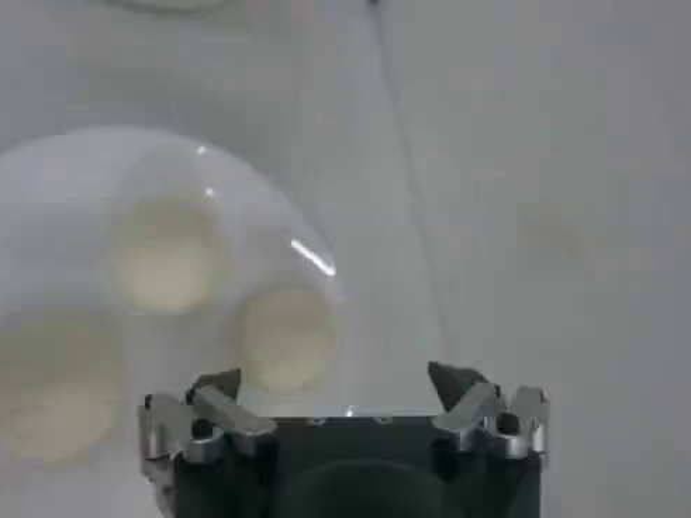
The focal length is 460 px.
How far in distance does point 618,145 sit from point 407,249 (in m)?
0.212

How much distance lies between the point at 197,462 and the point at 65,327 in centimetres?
20.5

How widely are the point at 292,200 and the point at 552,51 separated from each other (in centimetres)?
29.1

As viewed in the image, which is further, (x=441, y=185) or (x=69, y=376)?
(x=441, y=185)

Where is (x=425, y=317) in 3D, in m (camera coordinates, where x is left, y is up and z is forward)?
(-0.083, -0.062, 0.490)

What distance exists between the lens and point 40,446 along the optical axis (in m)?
0.250

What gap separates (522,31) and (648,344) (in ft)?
1.045

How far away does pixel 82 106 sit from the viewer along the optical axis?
0.310 meters

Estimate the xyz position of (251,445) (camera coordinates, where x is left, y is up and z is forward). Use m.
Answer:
(0.025, -0.049, 0.120)

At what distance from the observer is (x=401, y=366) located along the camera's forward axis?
449 mm

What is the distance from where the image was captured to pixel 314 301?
0.398 m

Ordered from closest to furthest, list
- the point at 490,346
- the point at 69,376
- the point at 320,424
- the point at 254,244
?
the point at 320,424, the point at 69,376, the point at 254,244, the point at 490,346

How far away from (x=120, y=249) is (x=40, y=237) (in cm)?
4.8

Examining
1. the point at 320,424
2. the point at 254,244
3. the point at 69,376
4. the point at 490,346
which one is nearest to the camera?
the point at 320,424

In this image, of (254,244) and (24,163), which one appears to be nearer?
(24,163)

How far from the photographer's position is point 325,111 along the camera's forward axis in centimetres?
48.1

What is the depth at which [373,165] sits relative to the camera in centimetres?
49.6

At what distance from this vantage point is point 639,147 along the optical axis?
0.396m

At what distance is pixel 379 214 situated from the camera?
49.2 cm

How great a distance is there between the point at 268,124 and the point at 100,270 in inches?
8.28

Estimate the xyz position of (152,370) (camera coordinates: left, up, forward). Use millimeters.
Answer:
(130, -75, 299)

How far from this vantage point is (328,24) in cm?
50.9

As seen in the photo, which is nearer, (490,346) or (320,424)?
(320,424)
